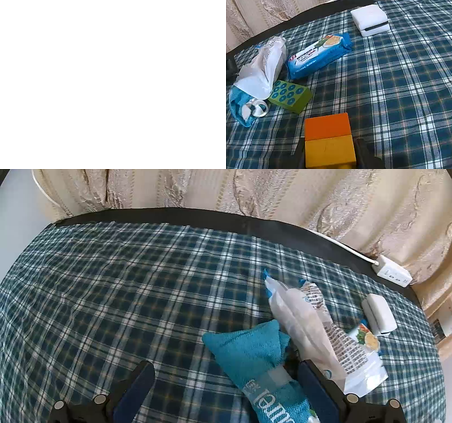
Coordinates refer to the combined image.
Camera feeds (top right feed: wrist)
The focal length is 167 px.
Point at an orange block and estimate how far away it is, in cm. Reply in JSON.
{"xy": [328, 146], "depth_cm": 10.4}
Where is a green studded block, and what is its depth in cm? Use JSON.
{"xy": [290, 95], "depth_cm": 18.3}
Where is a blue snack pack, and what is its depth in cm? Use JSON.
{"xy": [319, 55], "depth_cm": 20.4}
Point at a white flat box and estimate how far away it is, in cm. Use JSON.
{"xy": [370, 20], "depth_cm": 21.2}
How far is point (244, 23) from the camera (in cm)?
41.9
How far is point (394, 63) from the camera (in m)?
0.177
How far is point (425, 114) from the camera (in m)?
0.125
